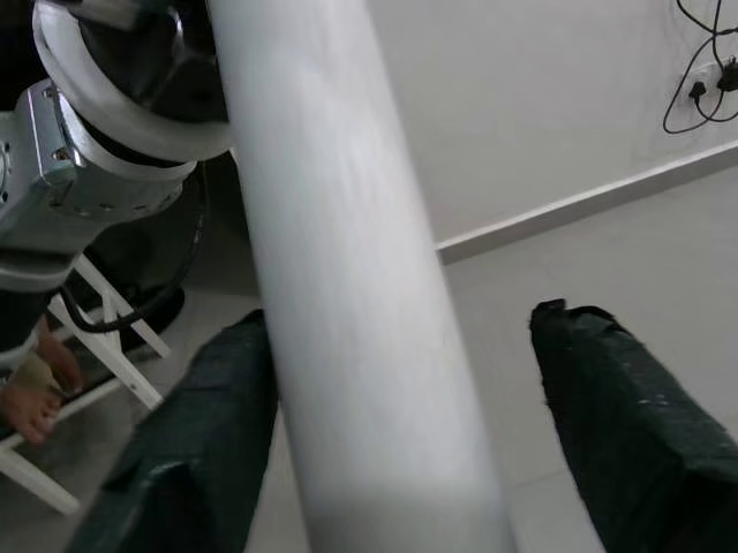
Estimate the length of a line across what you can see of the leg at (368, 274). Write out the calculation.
Real size ≈ 3.4 cm
Endpoints: (263, 296), (438, 261)
Size in pixels = √((438 - 263)² + (296 - 261)²) = 178 px
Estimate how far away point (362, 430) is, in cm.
7.6
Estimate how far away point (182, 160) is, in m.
0.16
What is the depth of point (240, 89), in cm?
9.1
